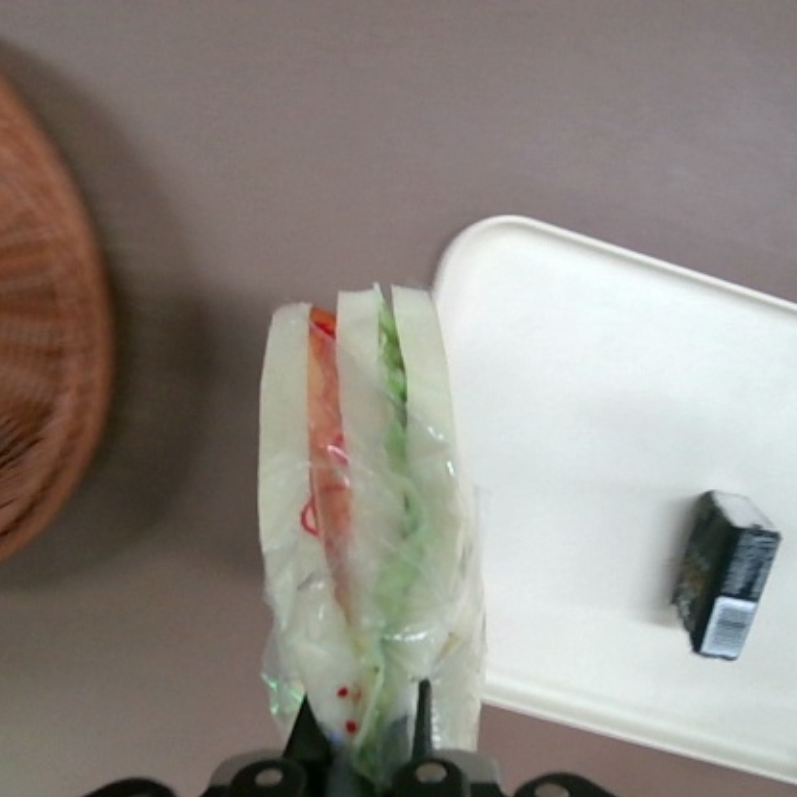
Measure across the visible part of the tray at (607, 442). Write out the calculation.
True size ≈ 27.5 cm
Edges: (653, 748), (790, 304)
Size in the image = √((790 - 653)² + (748 - 304)²) = 465 px
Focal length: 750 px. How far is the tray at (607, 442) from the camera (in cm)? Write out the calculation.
Distance = focal length · true size / size in the image = 750 · 27.5 / 465 = 44.4 cm
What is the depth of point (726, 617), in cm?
38.1
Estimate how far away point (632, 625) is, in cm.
44.0
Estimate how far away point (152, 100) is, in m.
0.359
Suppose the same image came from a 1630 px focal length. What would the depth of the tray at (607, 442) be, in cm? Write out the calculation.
Distance = focal length · true size / size in the image = 1630 · 27.5 / 465 = 96.4 cm
